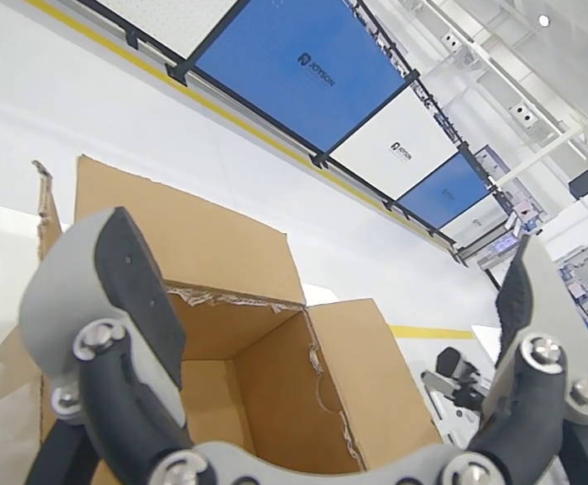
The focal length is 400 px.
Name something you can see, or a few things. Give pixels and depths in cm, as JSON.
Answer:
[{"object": "box", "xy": [253, 361], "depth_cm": 57.7}]

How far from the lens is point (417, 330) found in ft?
10.447

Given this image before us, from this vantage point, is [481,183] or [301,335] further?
[481,183]

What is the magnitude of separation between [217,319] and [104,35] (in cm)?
222.6

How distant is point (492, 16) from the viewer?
7158 millimetres

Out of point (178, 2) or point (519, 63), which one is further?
point (519, 63)

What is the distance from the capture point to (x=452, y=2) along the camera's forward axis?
22.923ft

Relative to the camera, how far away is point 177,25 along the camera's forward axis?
7.329 feet

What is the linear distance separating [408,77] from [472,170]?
78.39 inches

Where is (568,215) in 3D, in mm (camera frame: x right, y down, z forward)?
(4802, -464, 6431)

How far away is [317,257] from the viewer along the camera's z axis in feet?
8.414

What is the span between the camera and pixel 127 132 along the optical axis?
1.805m

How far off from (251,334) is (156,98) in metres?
1.969

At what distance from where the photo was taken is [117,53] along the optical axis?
6.886 ft

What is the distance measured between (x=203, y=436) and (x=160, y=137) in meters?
1.758

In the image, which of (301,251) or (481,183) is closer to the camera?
(301,251)

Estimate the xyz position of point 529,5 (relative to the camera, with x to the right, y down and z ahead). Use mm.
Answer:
(4616, -4674, 6975)

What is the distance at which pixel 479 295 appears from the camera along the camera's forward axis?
233.03 inches
